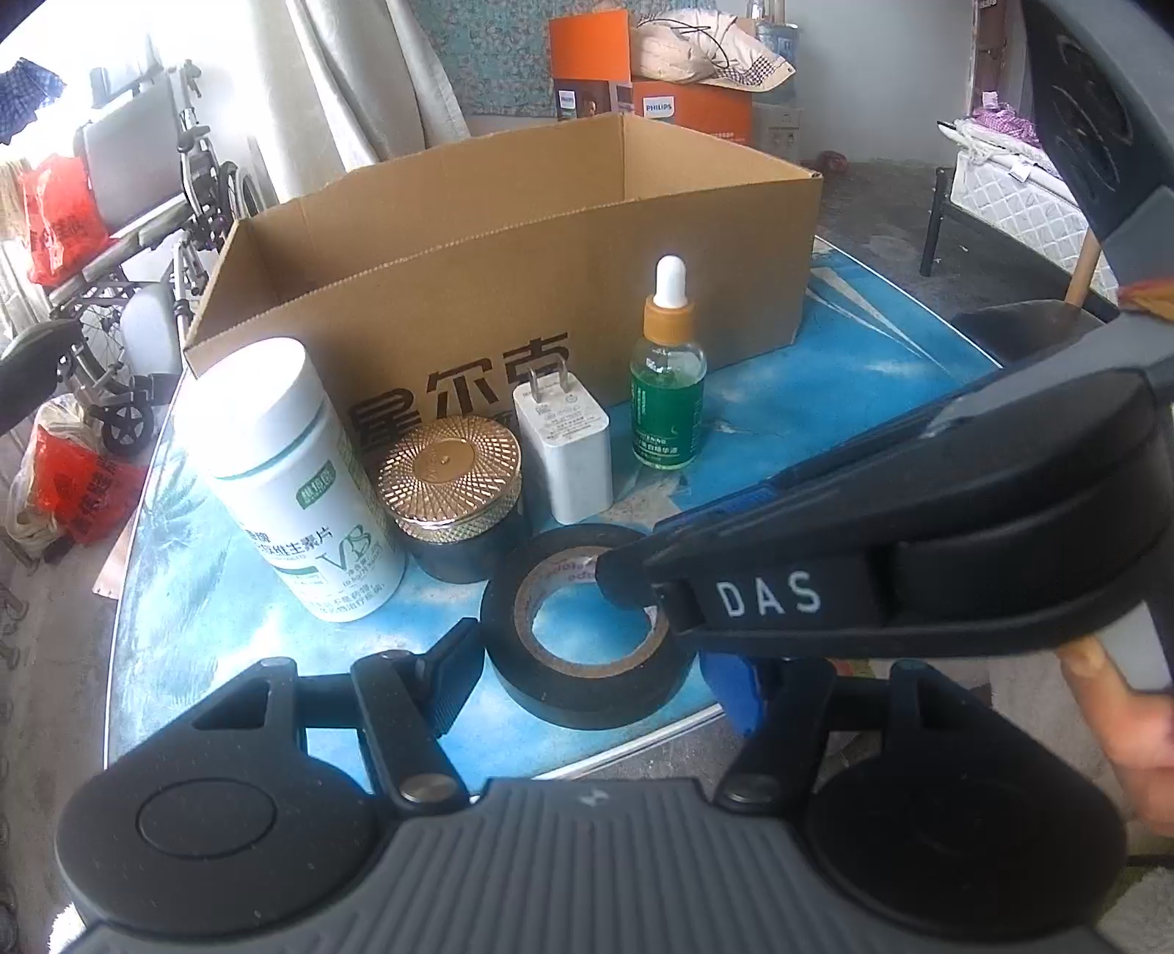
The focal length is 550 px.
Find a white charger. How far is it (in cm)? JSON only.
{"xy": [566, 448], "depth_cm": 20.6}
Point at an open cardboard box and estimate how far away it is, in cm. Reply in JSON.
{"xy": [514, 243], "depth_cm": 20.1}
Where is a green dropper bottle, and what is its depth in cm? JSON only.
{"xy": [668, 382], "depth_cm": 21.7}
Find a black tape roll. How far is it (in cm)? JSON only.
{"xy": [580, 639], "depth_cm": 20.7}
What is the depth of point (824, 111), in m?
2.046
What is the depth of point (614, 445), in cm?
27.7
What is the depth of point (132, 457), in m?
1.116
